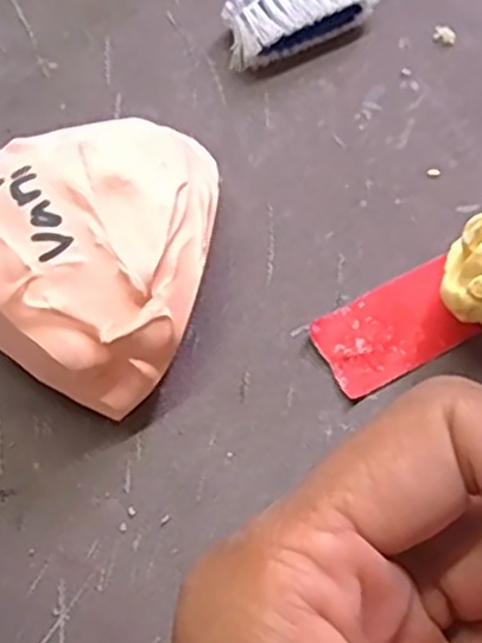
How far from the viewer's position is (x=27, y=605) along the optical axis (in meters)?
0.154

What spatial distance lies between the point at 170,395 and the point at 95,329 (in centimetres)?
2.8

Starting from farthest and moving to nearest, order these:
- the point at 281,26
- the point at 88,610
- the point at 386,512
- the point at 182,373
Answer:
the point at 281,26 → the point at 182,373 → the point at 88,610 → the point at 386,512

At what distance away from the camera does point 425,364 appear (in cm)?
17.9

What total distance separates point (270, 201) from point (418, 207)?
0.116ft

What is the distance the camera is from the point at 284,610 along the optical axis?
104 mm

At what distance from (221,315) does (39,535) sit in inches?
2.50

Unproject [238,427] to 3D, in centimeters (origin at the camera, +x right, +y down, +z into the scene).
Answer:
(-0.1, 2.3, 17.1)

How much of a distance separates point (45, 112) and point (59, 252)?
0.067 m

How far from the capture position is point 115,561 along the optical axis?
15.8cm

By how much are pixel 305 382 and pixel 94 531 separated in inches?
2.22

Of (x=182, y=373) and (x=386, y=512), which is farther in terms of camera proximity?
(x=182, y=373)

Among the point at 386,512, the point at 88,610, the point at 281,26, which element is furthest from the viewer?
the point at 281,26

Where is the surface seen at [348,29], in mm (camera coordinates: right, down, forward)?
(27, -75, 218)

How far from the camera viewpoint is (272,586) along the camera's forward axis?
0.106 metres

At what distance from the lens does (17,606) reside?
15.4cm

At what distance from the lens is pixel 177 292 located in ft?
0.530

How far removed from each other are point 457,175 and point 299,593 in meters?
0.128

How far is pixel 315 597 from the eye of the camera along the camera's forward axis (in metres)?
0.106

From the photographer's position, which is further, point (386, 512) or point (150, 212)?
point (150, 212)

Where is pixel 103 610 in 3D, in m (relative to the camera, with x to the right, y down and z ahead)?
(-0.028, 0.058, 0.154)

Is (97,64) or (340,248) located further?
(97,64)

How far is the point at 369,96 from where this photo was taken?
8.29 inches
